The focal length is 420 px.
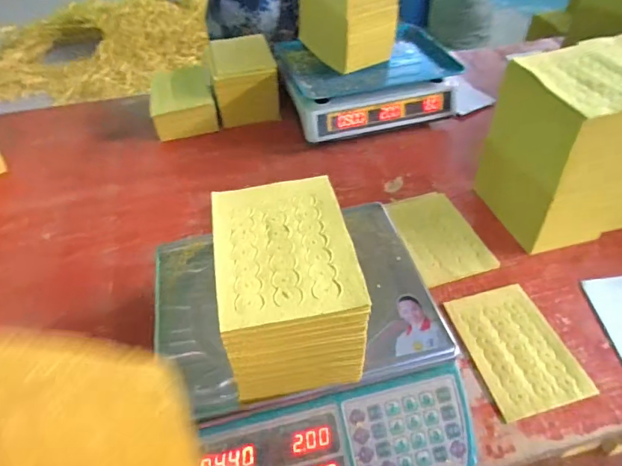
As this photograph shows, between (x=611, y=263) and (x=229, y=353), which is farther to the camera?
(x=611, y=263)

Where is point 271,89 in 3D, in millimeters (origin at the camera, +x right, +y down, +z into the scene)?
(-81, -289, 839)

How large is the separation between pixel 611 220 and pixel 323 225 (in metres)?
0.495

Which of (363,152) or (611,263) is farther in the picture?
(363,152)

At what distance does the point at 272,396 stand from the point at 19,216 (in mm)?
587

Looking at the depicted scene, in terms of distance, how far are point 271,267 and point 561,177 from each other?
1.331 feet

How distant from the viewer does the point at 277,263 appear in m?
0.356

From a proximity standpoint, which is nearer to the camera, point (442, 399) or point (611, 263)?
point (442, 399)

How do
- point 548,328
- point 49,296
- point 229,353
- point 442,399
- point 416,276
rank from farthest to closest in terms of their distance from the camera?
point 49,296 → point 548,328 → point 416,276 → point 442,399 → point 229,353

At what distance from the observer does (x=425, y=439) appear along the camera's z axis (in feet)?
1.331

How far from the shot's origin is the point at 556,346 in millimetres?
512

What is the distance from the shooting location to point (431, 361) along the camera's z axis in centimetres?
41.5

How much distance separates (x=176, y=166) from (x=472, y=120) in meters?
0.589

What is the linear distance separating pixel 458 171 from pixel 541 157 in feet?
0.682

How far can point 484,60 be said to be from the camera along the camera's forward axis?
1.022 metres

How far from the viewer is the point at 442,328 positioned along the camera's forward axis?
0.431m

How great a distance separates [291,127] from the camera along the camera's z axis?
2.756 ft

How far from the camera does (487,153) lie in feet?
2.183

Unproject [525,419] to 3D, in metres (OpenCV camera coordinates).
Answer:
(0.239, 0.208, 0.463)

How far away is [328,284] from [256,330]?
0.222ft

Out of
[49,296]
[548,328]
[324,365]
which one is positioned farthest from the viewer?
[49,296]

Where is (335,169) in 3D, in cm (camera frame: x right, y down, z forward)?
(4.4, -11.3, 74.5)

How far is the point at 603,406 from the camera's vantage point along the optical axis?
0.467 m
